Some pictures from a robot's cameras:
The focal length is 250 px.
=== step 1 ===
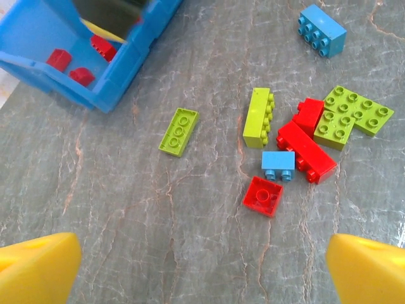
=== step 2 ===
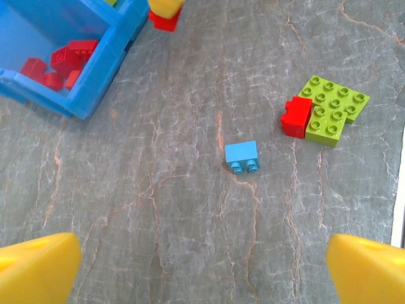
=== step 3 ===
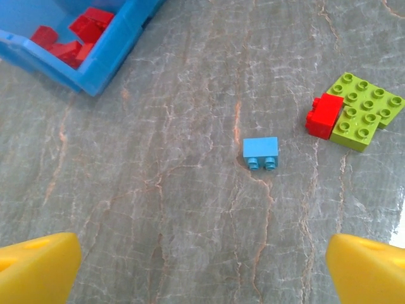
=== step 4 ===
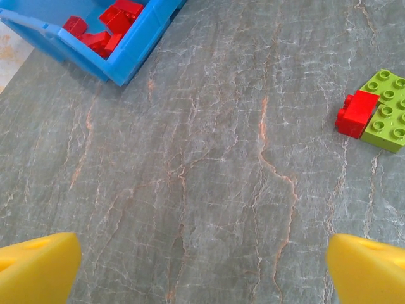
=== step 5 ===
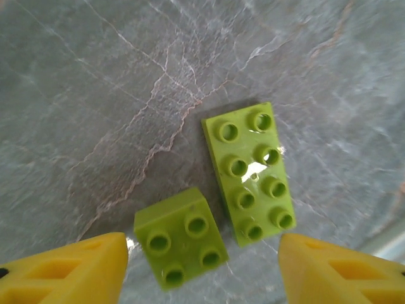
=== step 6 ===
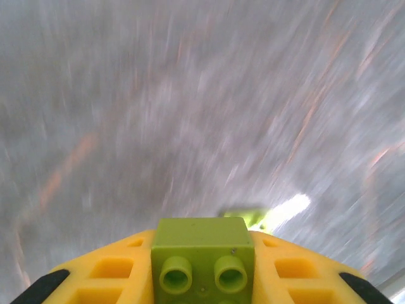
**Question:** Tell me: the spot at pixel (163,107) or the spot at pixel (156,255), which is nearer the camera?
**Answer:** spot at pixel (156,255)

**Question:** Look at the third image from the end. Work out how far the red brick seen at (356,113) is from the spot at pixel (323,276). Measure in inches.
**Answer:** 5.7

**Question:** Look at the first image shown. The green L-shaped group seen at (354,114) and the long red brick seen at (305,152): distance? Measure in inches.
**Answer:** 2.9

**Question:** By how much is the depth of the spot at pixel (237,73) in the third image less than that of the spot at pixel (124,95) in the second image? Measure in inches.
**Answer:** 2.9

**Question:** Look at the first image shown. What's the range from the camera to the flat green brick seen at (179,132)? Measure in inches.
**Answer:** 13.0

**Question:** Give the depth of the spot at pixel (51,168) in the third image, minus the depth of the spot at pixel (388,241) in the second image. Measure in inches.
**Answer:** 5.5

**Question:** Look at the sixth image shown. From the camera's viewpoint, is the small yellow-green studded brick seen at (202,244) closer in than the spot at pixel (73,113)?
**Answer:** Yep

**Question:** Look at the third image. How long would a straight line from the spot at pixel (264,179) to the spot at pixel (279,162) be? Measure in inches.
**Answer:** 0.9

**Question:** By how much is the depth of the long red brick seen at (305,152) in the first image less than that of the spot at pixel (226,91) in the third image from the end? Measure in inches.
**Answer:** 2.7

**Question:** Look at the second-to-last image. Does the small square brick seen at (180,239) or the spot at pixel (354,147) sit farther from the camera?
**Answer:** spot at pixel (354,147)

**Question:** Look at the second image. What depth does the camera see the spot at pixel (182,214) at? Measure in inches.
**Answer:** 11.1

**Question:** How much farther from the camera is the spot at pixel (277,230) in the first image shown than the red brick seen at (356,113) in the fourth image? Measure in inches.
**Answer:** 1.4

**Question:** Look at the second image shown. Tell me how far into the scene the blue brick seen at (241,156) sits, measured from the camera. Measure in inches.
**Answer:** 9.9

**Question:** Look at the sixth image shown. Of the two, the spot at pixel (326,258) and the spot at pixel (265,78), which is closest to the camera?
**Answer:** spot at pixel (326,258)

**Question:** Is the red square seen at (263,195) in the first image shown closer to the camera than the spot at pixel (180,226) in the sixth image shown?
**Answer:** Nope

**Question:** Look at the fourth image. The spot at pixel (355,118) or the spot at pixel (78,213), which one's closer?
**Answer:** spot at pixel (355,118)

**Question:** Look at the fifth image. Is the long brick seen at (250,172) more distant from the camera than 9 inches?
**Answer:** Nope

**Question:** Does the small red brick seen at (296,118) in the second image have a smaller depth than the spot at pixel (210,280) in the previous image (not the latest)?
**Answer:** Nope

